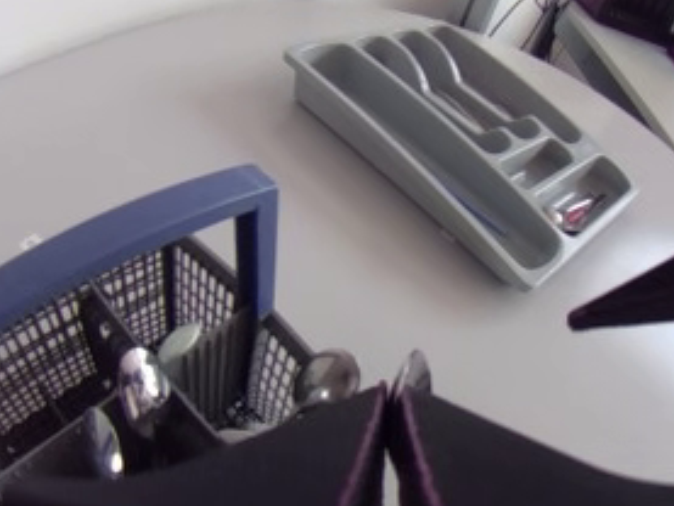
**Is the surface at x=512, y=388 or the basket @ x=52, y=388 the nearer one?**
the basket @ x=52, y=388

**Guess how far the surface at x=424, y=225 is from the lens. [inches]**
20.3 in

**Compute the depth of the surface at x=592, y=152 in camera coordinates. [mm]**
611 mm

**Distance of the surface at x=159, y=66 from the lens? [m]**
0.605 m

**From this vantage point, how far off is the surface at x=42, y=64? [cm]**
56.7 cm

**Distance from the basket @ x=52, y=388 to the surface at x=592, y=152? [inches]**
24.1 in

